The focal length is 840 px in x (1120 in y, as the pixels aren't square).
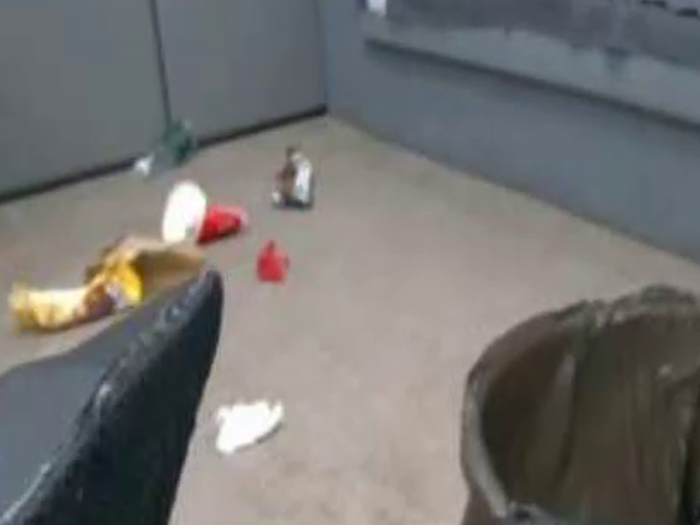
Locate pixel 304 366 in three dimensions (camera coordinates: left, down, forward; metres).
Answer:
(0.057, 0.107, 1.157)

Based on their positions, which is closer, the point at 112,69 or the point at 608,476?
the point at 608,476

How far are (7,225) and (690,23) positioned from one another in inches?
50.71

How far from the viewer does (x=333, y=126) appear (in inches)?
81.92

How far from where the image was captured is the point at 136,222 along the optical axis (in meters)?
1.687

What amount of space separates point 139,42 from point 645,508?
5.146 feet

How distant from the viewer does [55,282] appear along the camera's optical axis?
1.478 metres

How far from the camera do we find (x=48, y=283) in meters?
1.466

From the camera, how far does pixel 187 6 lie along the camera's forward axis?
195.5 cm

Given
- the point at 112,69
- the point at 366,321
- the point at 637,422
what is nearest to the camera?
the point at 637,422

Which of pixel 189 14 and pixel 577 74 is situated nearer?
pixel 577 74

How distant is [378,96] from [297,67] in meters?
0.276

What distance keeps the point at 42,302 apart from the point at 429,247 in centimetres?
60.4

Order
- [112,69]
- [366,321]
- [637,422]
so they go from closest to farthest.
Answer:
[637,422] → [366,321] → [112,69]

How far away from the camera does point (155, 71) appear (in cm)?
195.3

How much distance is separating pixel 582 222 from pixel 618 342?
0.913 metres

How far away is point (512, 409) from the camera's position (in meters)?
0.549

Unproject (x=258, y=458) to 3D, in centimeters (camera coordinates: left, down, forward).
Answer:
(10.1, 17.1, 98.7)

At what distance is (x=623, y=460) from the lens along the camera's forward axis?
0.591m

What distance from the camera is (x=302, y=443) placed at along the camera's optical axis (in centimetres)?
100.2

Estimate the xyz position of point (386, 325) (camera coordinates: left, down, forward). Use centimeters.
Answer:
(-5.8, 7.0, 122.5)

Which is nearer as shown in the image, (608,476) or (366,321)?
(608,476)

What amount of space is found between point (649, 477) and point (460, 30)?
110.2 centimetres
